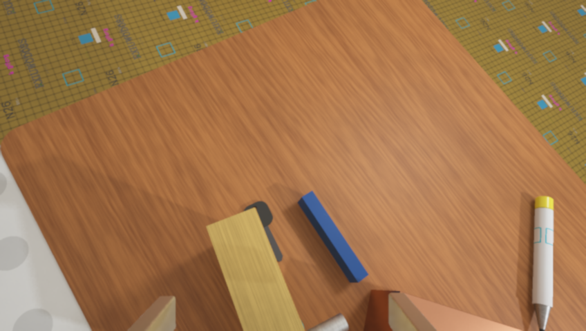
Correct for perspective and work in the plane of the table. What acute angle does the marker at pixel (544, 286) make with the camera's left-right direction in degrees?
73°.
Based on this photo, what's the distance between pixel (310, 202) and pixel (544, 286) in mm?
219mm.
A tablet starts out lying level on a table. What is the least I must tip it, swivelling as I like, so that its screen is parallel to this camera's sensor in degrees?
22°.
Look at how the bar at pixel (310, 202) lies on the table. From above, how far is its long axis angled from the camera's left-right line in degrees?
56°.
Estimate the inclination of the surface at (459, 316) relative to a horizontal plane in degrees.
0°.
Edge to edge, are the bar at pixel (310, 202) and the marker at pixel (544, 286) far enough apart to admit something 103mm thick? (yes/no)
Yes.
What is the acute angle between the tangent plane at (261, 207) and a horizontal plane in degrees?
0°.
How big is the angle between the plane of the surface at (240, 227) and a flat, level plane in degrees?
0°.
